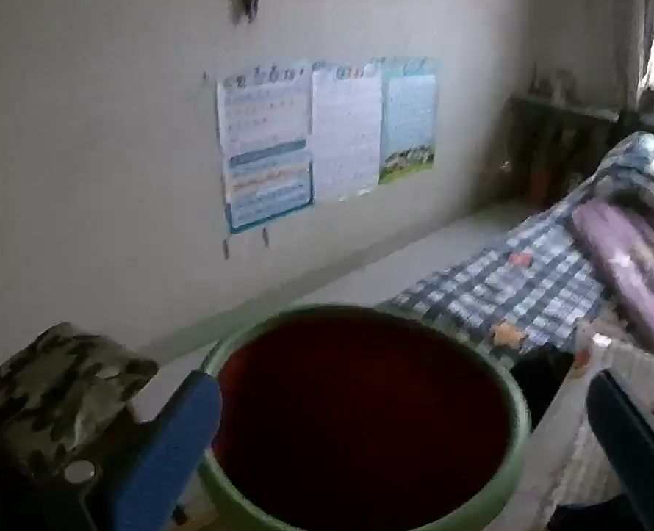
Does the spot at [306, 220] or the spot at [516, 327] sit farther from the camera?

spot at [306, 220]

So is the spot at [497, 159] further from the camera than 1.3 m, would you say? (yes/no)

Yes

What's the distance to the spot at [466, 292] from the camera position? (Unit: m)

1.07

The spot at [364, 189] or the spot at [90, 106]: which one is nearer the camera?

spot at [90, 106]

how far away is the spot at [236, 93] from the camera in this shot
(Unit: m)

1.41

Between the spot at [516, 327] and the spot at [364, 189], what's the distance? (Unit: m)

1.17

